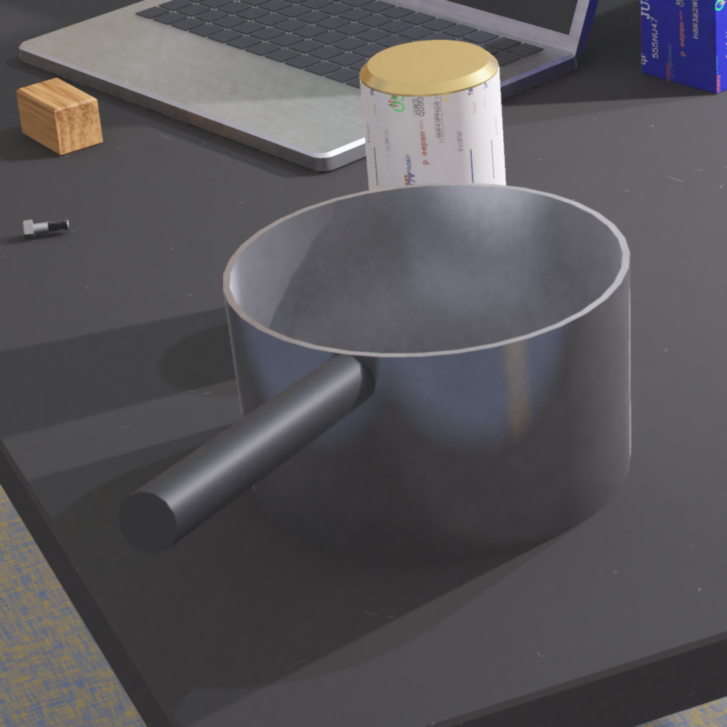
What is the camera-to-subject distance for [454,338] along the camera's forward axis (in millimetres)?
1130

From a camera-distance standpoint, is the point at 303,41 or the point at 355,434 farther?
the point at 303,41

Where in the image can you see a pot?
[424,416]

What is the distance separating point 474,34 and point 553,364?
0.578 m

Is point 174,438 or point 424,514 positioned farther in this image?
point 174,438

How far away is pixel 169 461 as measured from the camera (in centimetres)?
108.8

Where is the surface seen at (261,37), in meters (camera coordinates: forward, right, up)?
(1.537, -0.064, 0.204)

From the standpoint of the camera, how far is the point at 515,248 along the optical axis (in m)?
1.100

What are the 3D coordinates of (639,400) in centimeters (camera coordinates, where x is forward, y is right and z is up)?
(110.4, 12.4, -1.6)

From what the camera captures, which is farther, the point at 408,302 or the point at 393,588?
the point at 408,302

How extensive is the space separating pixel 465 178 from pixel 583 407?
0.661ft

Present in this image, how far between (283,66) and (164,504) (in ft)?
2.353

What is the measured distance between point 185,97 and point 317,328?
38.6 cm

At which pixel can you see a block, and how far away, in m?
(59, 116), 1.410 m

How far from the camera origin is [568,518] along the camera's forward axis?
3.303 ft

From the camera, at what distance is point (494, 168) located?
1.168 meters

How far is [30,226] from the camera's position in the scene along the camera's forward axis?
1.313m

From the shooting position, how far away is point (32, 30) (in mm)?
1625

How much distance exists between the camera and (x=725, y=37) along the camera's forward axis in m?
1.415
